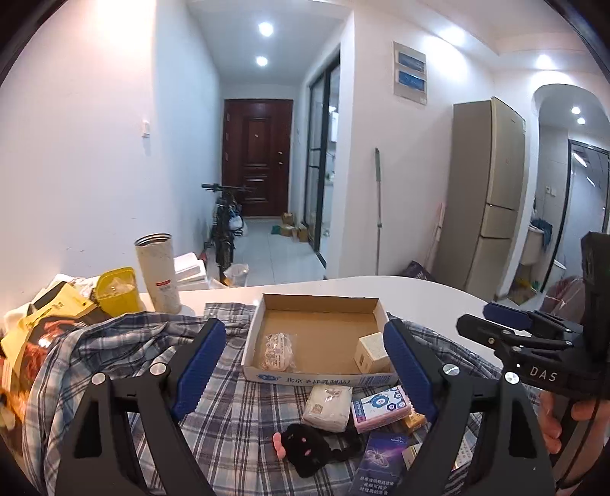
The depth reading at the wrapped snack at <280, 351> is 32cm.
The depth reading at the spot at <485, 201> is 128cm.
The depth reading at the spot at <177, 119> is 137cm.
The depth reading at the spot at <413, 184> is 161cm.
